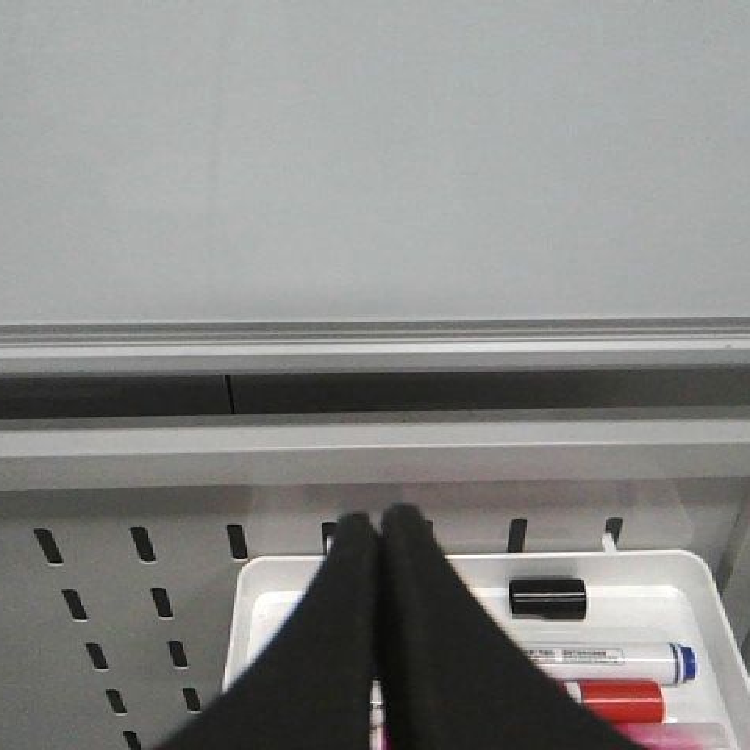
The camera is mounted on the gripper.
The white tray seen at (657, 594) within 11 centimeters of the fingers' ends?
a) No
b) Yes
a
